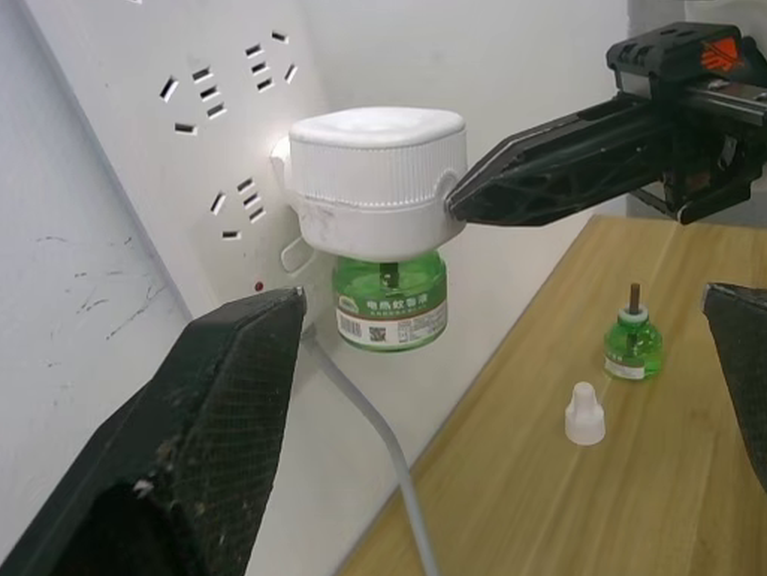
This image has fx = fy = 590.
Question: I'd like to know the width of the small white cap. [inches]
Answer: 1.0

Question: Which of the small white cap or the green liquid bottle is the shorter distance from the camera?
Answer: green liquid bottle

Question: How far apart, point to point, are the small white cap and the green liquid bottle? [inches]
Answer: 9.4

